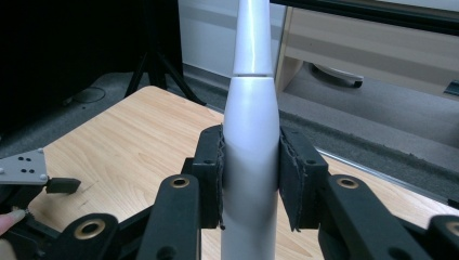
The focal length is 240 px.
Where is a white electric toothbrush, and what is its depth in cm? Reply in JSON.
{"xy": [250, 124], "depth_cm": 8.9}
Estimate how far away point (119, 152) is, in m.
0.435
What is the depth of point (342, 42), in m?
1.178
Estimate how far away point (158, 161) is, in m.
0.419
